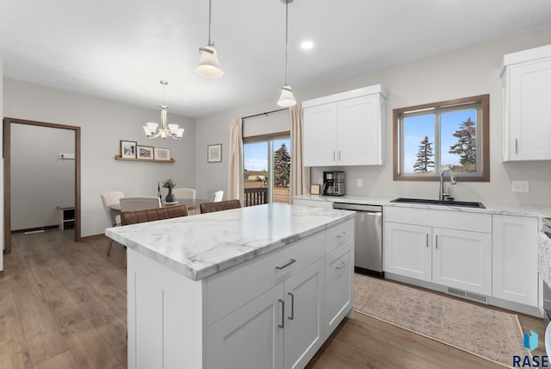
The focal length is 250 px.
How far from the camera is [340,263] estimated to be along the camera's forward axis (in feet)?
5.96

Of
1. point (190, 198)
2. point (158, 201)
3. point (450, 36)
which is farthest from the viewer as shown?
point (190, 198)

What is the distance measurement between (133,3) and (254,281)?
2.47 m

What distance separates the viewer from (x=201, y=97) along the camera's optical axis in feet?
15.3

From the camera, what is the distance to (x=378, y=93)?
3.11 metres

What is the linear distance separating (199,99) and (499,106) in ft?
14.4

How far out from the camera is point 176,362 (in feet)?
3.26

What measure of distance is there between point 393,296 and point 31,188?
7.02 meters

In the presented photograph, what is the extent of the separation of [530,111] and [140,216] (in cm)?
337

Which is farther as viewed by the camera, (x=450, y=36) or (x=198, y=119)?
(x=198, y=119)

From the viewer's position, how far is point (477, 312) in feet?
7.24

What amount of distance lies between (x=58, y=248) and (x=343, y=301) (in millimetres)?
4584

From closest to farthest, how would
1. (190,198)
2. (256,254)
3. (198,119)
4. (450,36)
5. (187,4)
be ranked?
(256,254), (187,4), (450,36), (190,198), (198,119)

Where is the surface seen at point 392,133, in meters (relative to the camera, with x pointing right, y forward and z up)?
(1.53, 3.32, 0.67)

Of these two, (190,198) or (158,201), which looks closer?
(158,201)

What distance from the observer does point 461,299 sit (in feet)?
7.98

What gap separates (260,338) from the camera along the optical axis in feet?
3.70

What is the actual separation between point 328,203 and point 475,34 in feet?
7.66

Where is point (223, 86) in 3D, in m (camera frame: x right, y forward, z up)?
(-0.84, 4.09, 1.57)

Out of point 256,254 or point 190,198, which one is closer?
point 256,254

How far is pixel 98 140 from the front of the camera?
15.5 feet

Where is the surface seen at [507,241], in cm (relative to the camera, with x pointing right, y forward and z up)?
(201, 220, -50)

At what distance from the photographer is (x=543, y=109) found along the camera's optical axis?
2191mm
